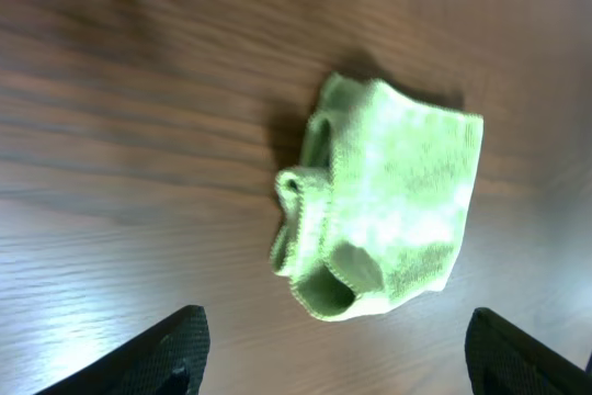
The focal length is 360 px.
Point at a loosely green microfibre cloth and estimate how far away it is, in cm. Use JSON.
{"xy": [376, 191], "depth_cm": 20.3}
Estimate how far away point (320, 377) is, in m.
0.280
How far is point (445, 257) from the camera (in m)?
0.248
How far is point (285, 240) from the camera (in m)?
0.212
